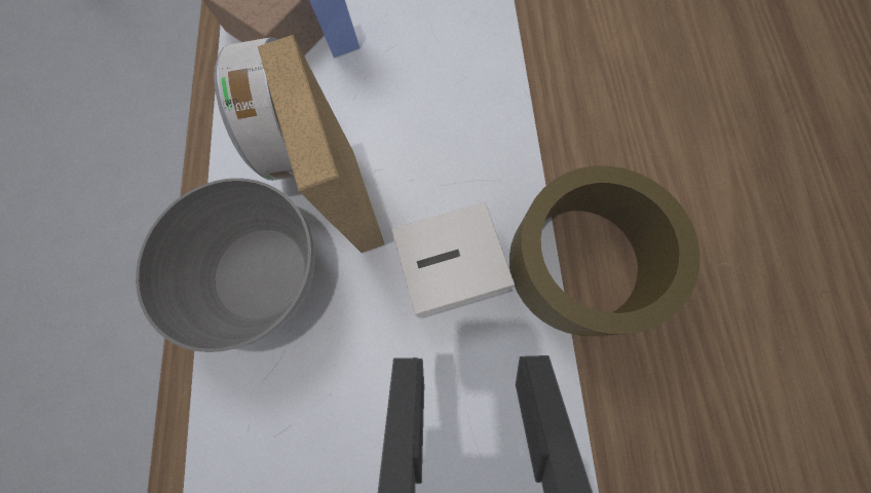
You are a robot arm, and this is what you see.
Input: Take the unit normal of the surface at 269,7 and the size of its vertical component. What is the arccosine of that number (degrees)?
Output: About 0°.
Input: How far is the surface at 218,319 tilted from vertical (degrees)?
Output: About 32°.
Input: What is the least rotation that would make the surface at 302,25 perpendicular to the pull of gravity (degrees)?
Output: About 90°.
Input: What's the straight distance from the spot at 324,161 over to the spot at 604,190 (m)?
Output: About 0.167 m.
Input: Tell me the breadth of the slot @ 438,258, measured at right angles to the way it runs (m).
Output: About 0.005 m.
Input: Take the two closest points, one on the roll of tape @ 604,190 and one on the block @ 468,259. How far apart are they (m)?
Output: About 0.005 m.
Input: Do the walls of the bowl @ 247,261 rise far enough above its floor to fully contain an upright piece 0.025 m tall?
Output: Yes.
